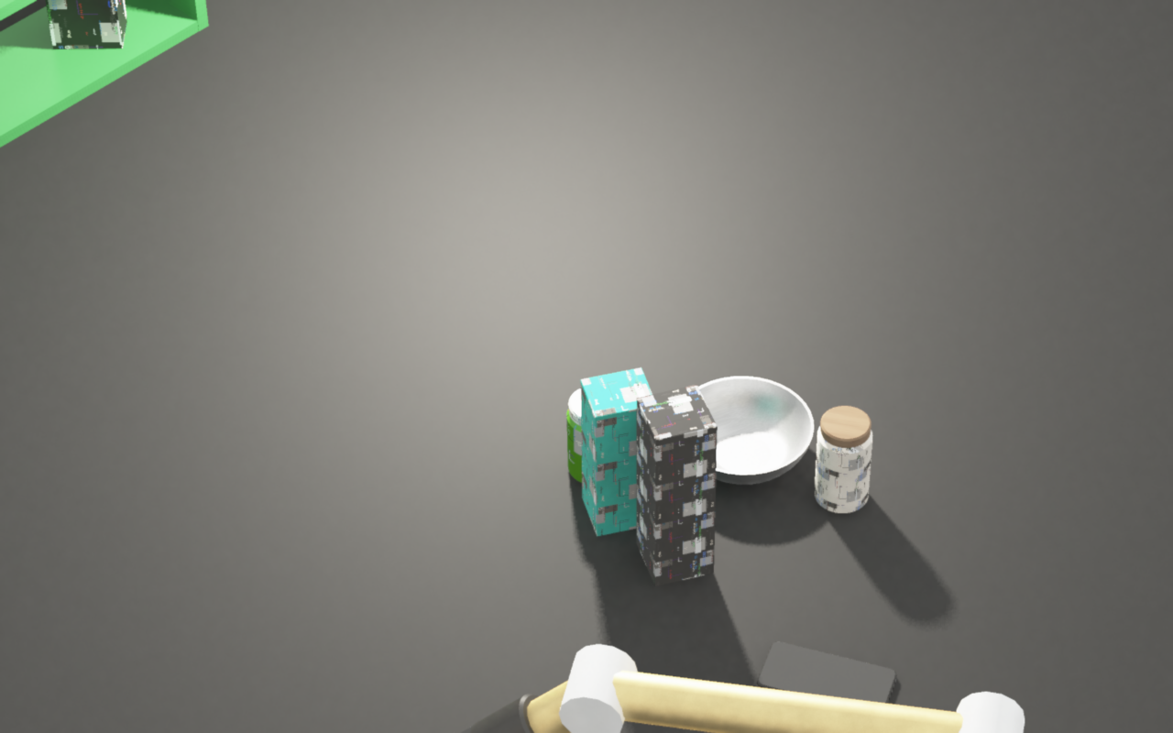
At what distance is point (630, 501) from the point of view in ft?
11.636

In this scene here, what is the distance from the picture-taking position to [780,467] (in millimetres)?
3576

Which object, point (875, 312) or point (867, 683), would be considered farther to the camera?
point (875, 312)

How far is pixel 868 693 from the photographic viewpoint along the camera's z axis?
338.4 cm

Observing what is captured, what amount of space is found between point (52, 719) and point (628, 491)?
0.690 meters

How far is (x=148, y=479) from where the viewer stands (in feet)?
11.965

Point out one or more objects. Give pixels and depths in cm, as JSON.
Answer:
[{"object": "phone", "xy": [825, 674], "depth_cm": 340.4}, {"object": "box", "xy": [675, 484], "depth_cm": 340.9}]

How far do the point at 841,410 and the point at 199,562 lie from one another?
754 mm

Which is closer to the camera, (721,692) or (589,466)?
(721,692)

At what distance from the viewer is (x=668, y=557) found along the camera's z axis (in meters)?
3.486

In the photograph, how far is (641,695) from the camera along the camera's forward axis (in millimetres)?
2924

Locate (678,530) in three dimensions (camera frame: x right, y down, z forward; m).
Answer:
(0.103, 0.182, 3.461)

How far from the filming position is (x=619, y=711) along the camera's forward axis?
115.24 inches

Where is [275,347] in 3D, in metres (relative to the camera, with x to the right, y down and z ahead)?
(-0.382, -0.023, 3.810)

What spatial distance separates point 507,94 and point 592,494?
0.812m

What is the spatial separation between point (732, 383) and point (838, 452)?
0.216 metres

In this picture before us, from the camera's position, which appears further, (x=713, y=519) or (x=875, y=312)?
(x=875, y=312)

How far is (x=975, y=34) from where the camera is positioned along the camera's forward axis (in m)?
4.253
